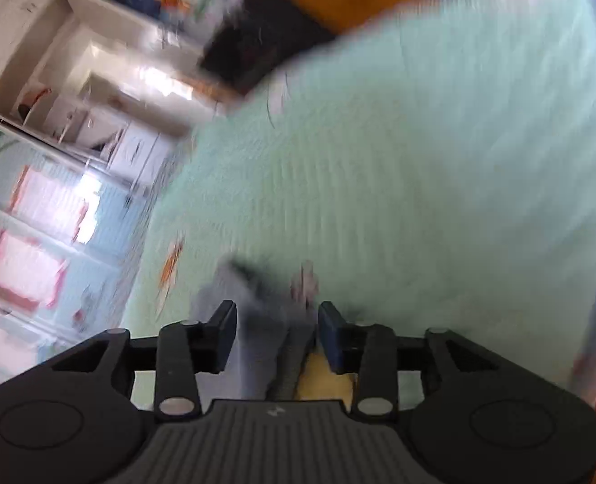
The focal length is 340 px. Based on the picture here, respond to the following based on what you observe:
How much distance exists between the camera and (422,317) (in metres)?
0.146

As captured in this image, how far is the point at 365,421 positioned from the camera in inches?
2.33

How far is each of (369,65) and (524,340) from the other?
10.11 inches

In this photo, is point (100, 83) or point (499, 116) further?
point (100, 83)

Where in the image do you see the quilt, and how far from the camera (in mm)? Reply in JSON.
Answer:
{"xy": [413, 169], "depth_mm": 187}

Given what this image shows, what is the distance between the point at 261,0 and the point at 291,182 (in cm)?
104.2

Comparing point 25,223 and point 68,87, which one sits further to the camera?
point 68,87

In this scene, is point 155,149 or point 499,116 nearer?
point 499,116

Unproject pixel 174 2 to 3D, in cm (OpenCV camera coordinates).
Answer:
(-93.0, -183.1, 198.1)

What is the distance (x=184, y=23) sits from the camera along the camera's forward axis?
2.106m

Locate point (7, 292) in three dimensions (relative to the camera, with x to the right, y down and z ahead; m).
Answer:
(-2.245, 0.425, 1.884)

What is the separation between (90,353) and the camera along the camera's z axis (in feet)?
0.253

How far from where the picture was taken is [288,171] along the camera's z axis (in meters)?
0.323

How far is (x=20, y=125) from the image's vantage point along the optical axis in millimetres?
1769

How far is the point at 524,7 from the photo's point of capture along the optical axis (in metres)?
0.140

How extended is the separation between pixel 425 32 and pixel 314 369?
26.1 cm

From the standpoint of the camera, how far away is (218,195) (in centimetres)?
50.1

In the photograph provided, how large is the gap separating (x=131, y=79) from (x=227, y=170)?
424.3cm
